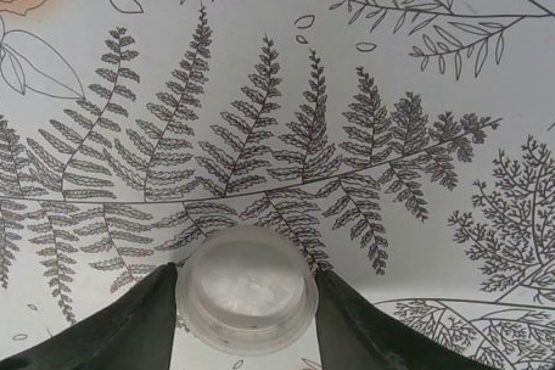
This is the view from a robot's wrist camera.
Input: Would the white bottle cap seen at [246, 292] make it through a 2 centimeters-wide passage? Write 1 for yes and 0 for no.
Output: 0
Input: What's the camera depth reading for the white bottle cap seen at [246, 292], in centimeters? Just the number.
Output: 14.3
